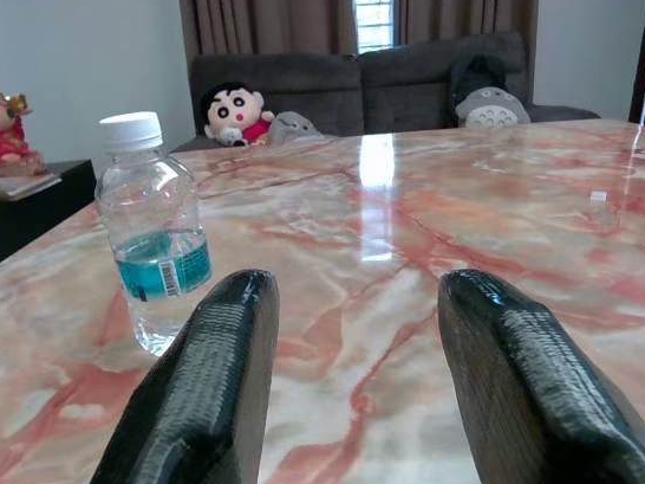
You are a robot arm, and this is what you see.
Prompt: From the camera, how far is the spot at (x=47, y=425)? Roughly is fine. Tell me briefly.
Response: It's about 24 centimeters away.

Prompt: Give the 3D distance separating the spot at (x=410, y=419) and the spot at (x=206, y=322). Roughly is fine. Tell me briefly.
Response: approx 17 centimeters

Prompt: Is the spot at (x=432, y=211) nearer the camera than the spot at (x=514, y=352) is? (yes/no)
Response: no

Prompt: What is the depth value of the spot at (x=442, y=408)? Roughly is fine. Tell me briefly.
Response: Close to 22 centimeters.

Prompt: How far is the spot at (x=306, y=279) from where the picture was taken? Roughly is fine. Tell me briefly.
Response: About 36 centimeters from the camera.

